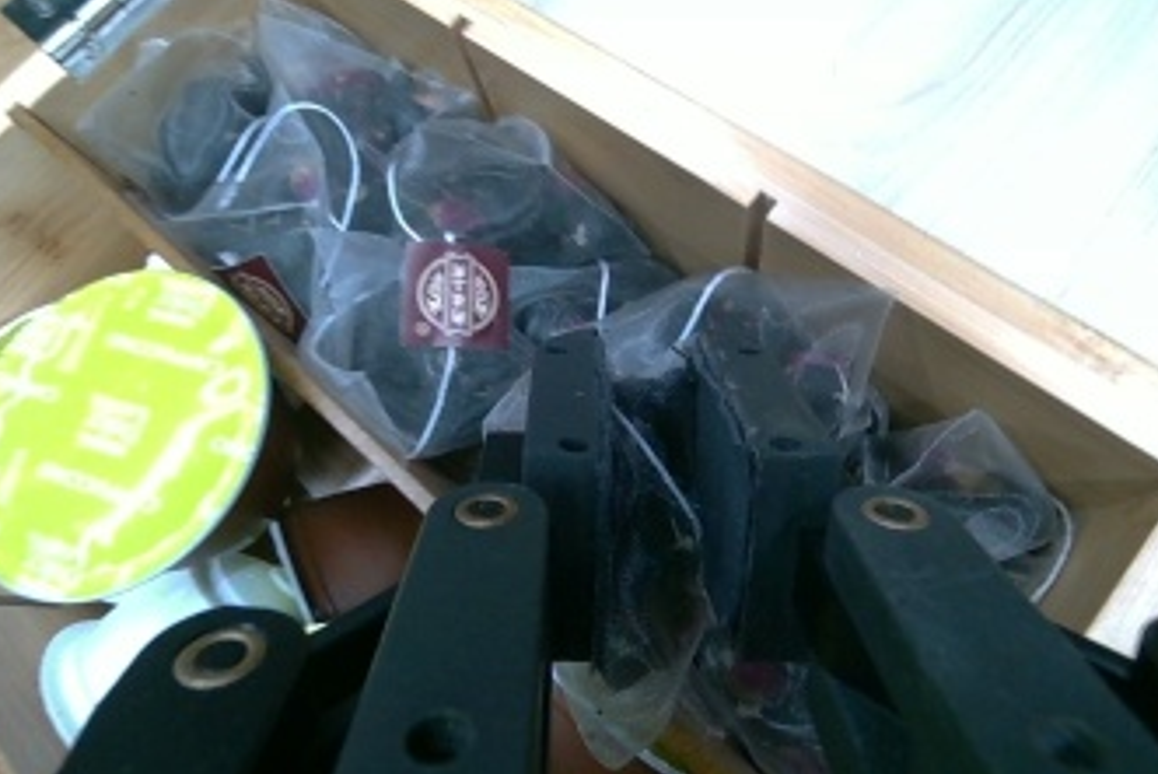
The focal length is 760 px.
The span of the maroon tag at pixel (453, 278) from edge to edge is 0.7 in.
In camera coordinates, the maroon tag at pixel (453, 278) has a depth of 5.6 in.
